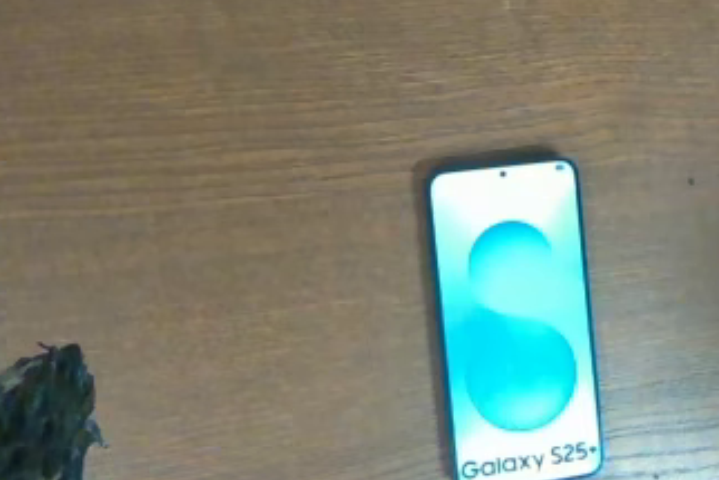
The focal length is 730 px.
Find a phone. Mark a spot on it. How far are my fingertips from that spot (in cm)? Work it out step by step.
Where the fingertips would meet: at (429, 392), depth ≈ 9.5 cm
Phone: at (507, 219), depth ≈ 35.2 cm
Ahead = object depth − fingertip depth = 35.2 − 9.5 = 25.7 cm
Right of the fingertips ≈ 3.5 cm
Down from the fingertips ≈ 0.7 cm
Straight-line distance = √(ahead² + right² + down²) = √(25.7² + 3.5² + 0.7²) = 25.9 cm
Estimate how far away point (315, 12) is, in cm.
34.9
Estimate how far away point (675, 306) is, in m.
0.377
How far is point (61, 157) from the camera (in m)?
0.328
